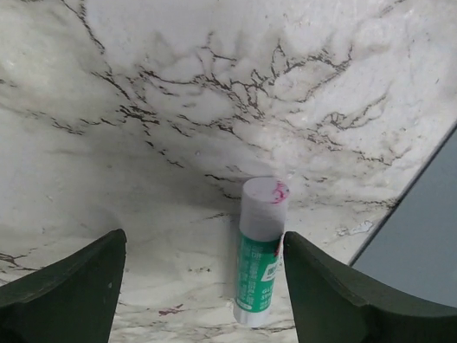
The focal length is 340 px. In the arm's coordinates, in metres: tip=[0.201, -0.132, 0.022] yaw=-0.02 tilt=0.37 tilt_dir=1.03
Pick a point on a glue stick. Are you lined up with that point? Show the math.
Glue stick: at (259, 252)
Spot straight below the gripper: (199, 222)
Gap right in the picture ≈ 0.023 m
Gap up in the picture ≈ -0.006 m
Picture right, in the arm's axes = (cos(yaw), sin(yaw)) = (cos(-0.02), sin(-0.02)) = (1.000, -0.020)
Picture up, in the arm's axes = (-sin(yaw), cos(yaw)) = (0.020, 1.000)
Move = gap right · picture right + gap up · picture up = 0.023 · (1.000, -0.020) + (-0.006) · (0.020, 1.000) = (0.023, -0.006) m
Target = tip + move = (0.201, -0.132) + (0.023, -0.006) = (0.224, -0.138) m
Distance to move = √(0.023² + (-0.006)²) = 0.024 m
Lined up (within 0.02 m)? 0.024 ≥ 0.02, so no
